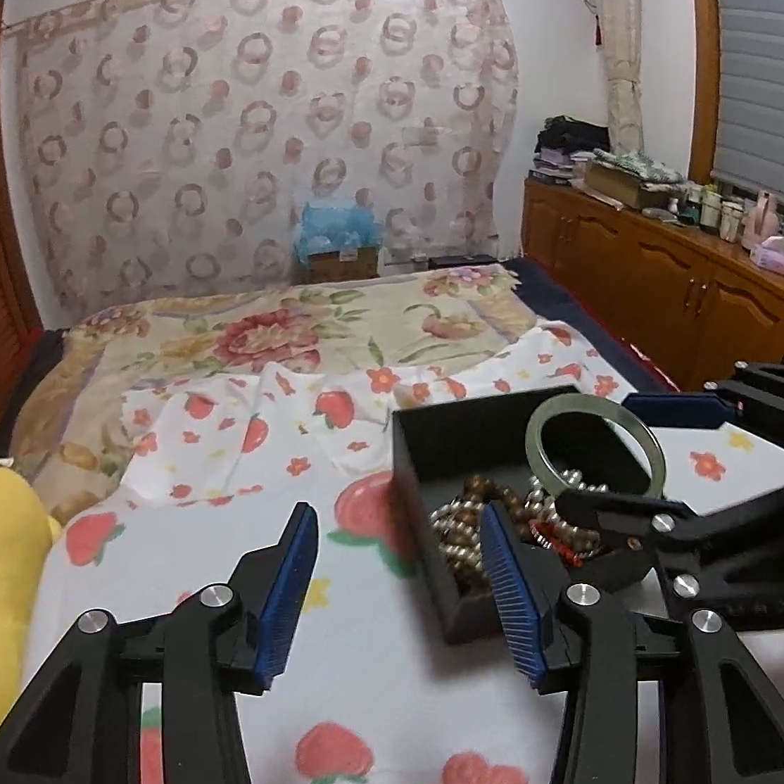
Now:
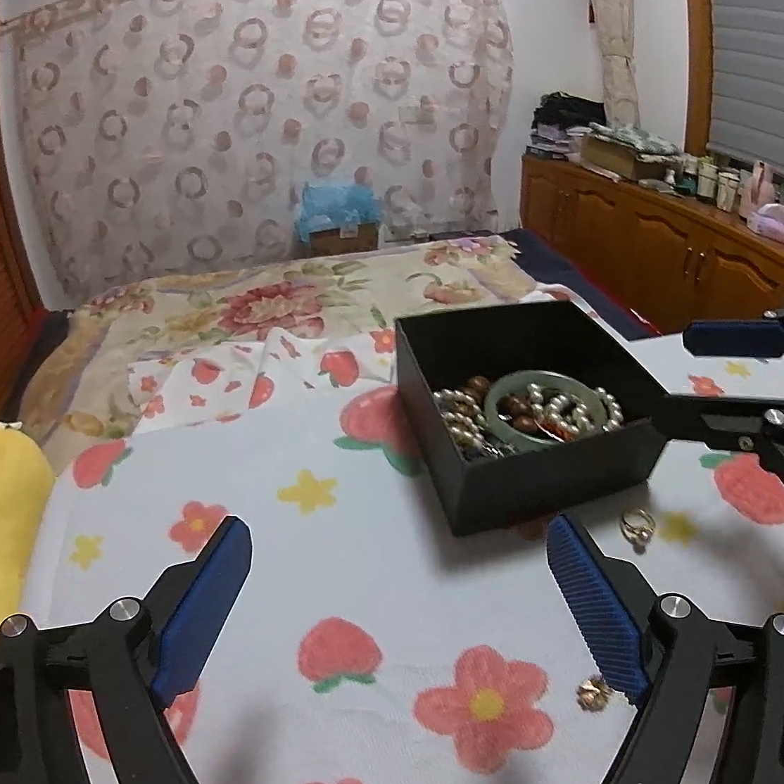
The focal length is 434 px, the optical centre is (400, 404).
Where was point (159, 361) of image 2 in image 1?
[153, 391]
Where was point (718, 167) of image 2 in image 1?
[722, 195]
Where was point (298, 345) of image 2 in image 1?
[293, 381]
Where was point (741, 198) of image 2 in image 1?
[744, 229]
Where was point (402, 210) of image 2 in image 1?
[403, 233]
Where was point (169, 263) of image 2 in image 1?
[166, 280]
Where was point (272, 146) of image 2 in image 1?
[273, 164]
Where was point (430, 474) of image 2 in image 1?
[425, 578]
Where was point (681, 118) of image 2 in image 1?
[686, 144]
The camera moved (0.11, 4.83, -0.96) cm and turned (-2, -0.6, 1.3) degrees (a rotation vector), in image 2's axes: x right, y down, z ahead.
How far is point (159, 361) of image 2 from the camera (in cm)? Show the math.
Same point in image 1: (153, 391)
Lens distortion: too large to triangulate
Depth by eye ≈ 82.1 cm
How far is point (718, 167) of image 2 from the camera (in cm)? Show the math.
Same point in image 1: (722, 195)
Lens distortion: too large to triangulate
Depth by eye ≈ 125.5 cm
